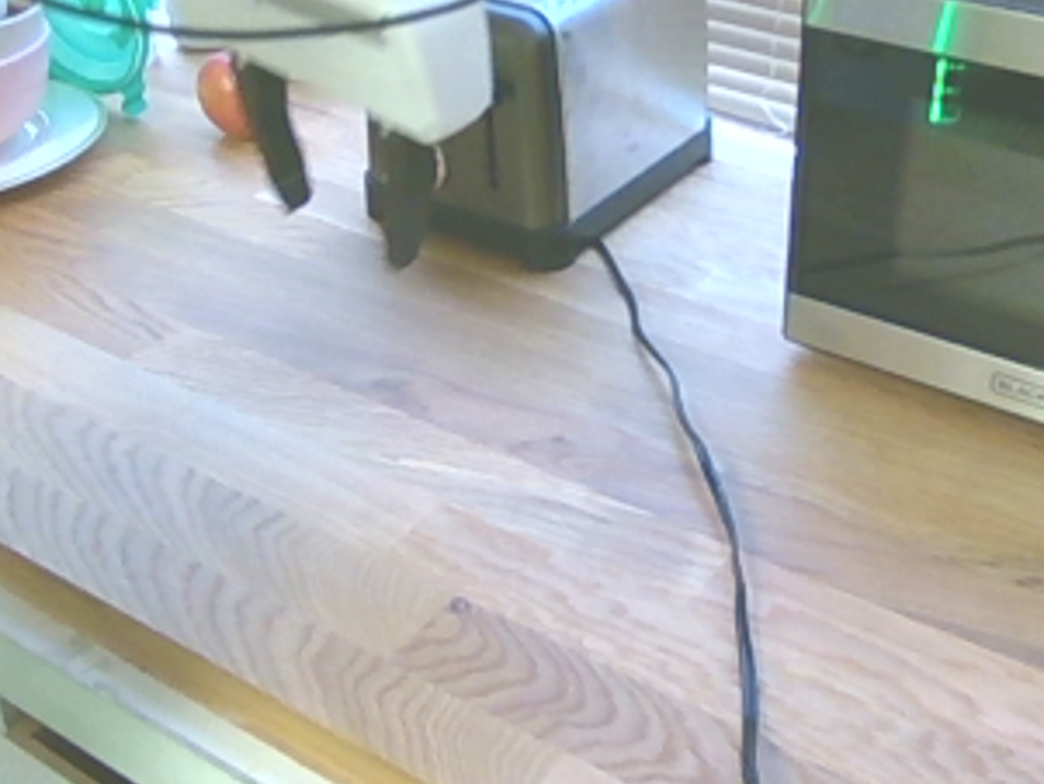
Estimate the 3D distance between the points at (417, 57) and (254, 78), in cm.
15.4
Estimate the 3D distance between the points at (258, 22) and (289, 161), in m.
0.091
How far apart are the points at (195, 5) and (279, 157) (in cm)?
8.8
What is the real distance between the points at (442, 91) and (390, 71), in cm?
3.2
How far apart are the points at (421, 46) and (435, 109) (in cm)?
3.1
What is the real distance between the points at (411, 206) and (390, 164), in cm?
2.7
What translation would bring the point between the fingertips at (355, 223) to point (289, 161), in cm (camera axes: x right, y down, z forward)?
-3.5, -3.3, 0.1
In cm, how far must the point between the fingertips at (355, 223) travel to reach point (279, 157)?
5.3
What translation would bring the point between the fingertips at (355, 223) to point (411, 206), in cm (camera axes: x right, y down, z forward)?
3.9, -0.7, -5.0
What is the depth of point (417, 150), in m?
0.661
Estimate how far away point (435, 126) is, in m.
0.615
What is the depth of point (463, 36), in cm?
60.0
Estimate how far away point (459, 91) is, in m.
0.608
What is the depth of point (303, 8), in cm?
63.7
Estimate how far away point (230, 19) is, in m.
0.680
